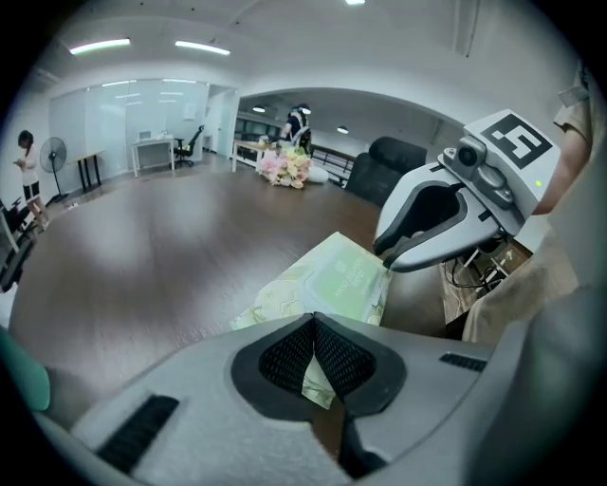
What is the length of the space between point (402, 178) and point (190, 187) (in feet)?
1.609

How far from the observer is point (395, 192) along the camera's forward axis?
0.126 meters

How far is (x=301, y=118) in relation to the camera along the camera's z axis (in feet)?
5.973

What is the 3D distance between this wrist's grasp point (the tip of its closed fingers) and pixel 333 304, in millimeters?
14

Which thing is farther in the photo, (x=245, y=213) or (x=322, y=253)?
(x=245, y=213)

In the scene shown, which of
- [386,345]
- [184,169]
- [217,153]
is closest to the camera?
[386,345]

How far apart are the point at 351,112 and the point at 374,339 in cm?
563.4

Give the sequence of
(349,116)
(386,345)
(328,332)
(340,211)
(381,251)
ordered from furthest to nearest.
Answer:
(349,116)
(340,211)
(381,251)
(328,332)
(386,345)

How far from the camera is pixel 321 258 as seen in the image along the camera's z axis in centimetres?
15.1

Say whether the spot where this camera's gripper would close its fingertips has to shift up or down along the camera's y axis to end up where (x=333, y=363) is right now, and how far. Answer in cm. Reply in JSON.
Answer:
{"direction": "down", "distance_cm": 2.0}

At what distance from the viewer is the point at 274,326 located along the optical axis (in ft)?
0.268

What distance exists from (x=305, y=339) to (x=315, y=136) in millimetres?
5833

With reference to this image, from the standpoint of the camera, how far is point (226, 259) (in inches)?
7.28

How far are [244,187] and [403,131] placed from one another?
5.131m

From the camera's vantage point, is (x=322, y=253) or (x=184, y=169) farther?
(x=184, y=169)

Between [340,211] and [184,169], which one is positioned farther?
[184,169]

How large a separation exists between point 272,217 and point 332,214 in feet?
0.613

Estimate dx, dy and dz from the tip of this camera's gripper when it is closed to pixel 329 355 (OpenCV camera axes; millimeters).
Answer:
(5, 18, -34)

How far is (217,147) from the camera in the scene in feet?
13.432

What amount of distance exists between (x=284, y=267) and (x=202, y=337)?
133 millimetres

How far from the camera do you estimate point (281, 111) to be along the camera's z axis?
4110mm

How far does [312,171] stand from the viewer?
0.659 m

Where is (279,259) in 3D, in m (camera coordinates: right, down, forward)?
(-0.044, 0.026, 0.216)

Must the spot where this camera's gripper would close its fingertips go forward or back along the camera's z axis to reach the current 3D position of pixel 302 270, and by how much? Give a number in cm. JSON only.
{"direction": "forward", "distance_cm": 2.5}

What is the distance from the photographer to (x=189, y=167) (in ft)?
8.826

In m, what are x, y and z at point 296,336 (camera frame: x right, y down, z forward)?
(-0.007, 0.057, 0.077)

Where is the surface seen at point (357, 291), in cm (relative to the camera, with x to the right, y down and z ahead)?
(4.7, 4.8, 13.0)
